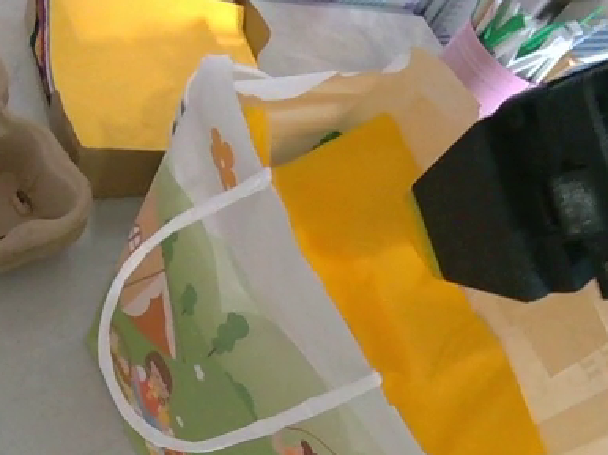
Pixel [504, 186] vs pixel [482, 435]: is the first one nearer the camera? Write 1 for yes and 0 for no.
1
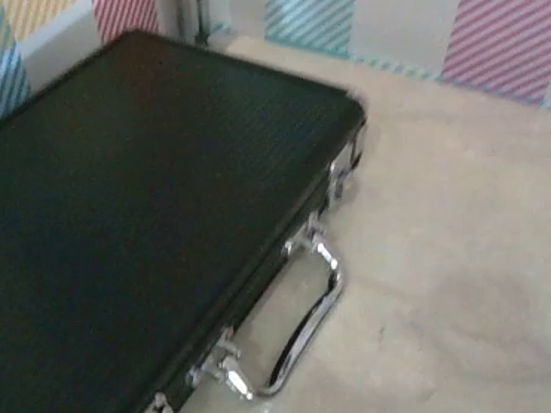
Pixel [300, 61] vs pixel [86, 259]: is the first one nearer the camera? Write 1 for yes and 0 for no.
0
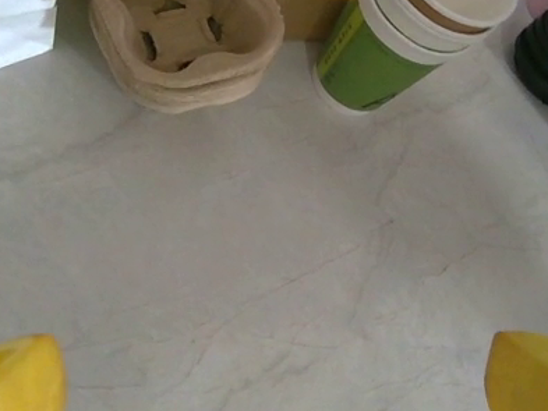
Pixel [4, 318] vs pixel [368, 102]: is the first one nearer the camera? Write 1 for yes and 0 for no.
1
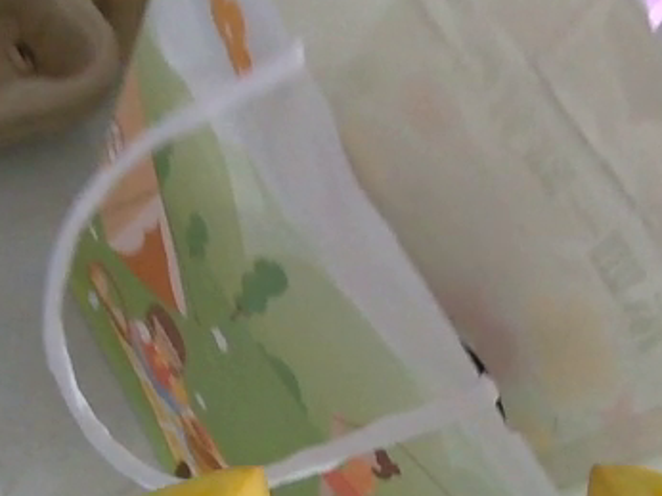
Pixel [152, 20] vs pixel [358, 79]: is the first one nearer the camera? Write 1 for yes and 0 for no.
1
